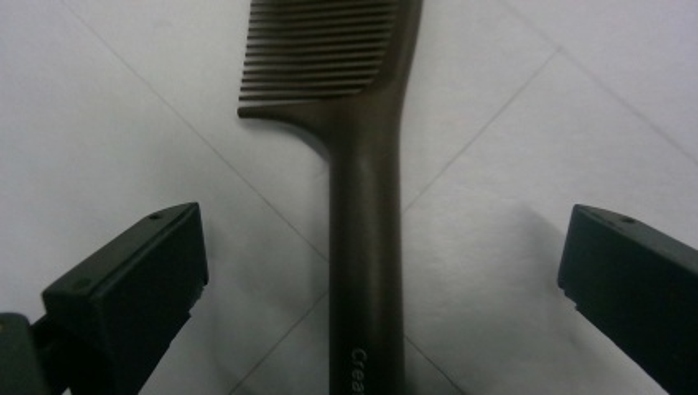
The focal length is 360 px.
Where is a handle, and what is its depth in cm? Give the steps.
Position in the image: (367, 343)
Endpoints: (331, 268), (400, 268)
Size in the image = 400 - 331 = 69 px
Physical size ≈ 1.7 cm
Distance = focal length * physical size / size in the image = 360 * 1.7 / 69 = 8.9 cm
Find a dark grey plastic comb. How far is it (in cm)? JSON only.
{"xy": [330, 46], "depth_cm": 10.3}
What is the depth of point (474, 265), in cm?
10.4
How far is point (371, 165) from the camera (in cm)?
9.4
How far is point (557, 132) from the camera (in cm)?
10.5
